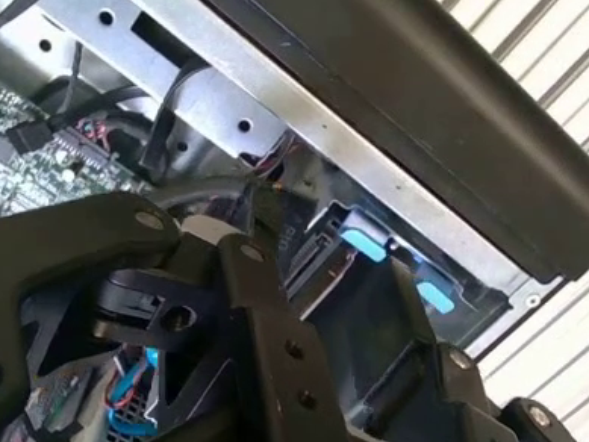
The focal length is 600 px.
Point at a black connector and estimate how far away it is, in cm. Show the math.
Location: (28, 135)
Edge pixels: (12, 145), (49, 126)
Size in the image = √((49 − 12)² + (145 − 126)²) = 42 px
Actual size ≈ 1.9 cm
Depth = focal length × actual size ÷ size in the image = 600 × 1.9 ÷ 42 = 27.1 cm
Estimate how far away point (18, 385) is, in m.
0.066
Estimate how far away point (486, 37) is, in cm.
31.3
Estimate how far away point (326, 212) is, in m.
0.195
